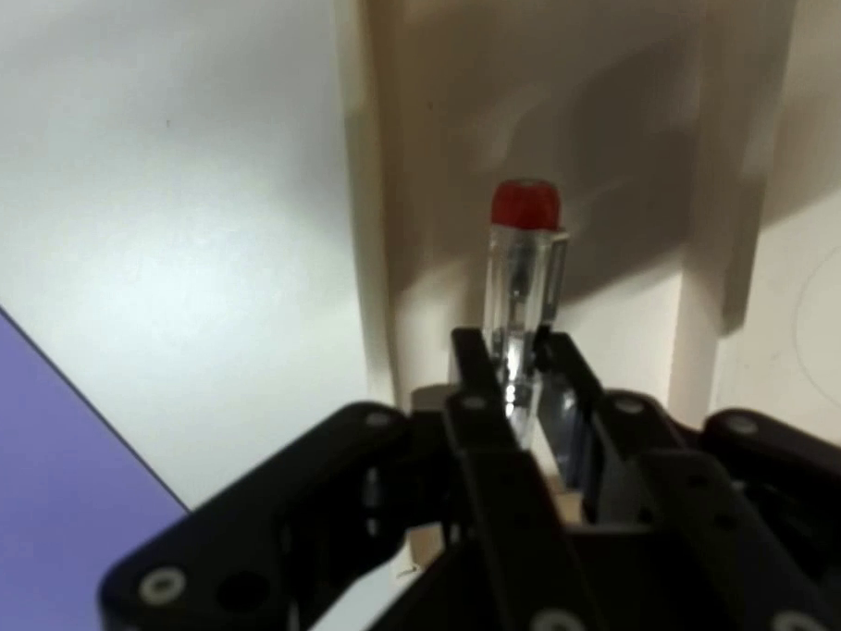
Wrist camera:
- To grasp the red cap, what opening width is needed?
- 1.5 cm.
